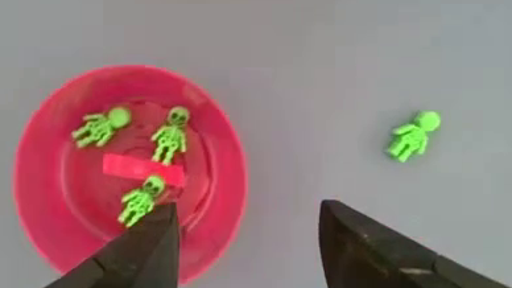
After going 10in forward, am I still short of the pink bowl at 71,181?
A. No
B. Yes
A
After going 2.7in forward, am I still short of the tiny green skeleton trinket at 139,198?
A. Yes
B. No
A
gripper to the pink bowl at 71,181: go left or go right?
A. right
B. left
B
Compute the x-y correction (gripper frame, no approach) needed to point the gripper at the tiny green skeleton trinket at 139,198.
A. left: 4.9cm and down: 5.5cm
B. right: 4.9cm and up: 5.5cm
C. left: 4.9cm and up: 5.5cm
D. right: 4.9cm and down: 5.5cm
A
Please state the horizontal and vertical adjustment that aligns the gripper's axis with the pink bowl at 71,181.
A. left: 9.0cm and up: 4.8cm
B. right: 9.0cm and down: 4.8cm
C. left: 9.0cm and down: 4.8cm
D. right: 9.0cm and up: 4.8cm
C
